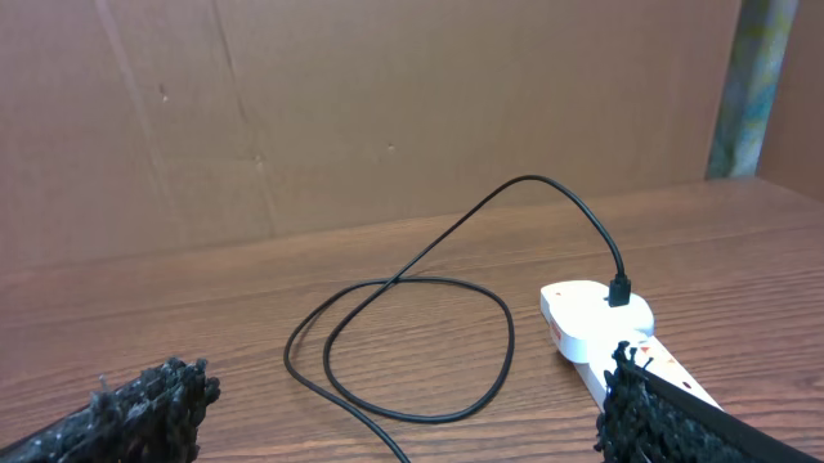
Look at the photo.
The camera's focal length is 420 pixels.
The gripper's remaining advance to be level with the white adapter seen at column 590, row 326 is 6.7 in.
With respect to the fingers, the black plug seen at column 619, row 284 is located on the right.
The side offset from the fingertips to the white adapter seen at column 590, row 326 works out to 5.1 in right.
The black plug seen at column 619, row 284 lies ahead of the gripper tips, along the gripper axis, by 7.2 in.
